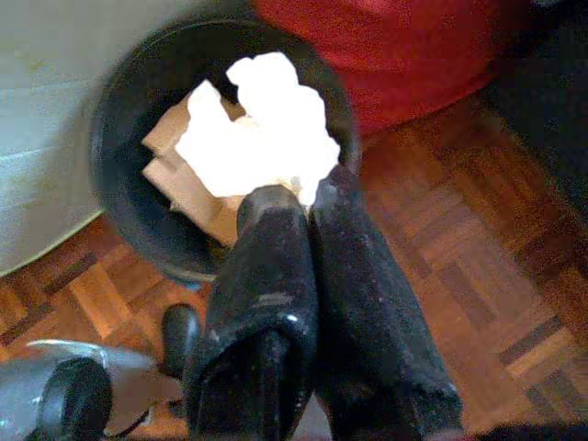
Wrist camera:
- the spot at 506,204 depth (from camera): 26.4 in
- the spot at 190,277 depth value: 16.1 in
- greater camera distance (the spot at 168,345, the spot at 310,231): The spot at 168,345
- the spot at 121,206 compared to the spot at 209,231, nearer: The spot at 121,206
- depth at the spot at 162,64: 17.4 in
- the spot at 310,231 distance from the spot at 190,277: 14.2 in
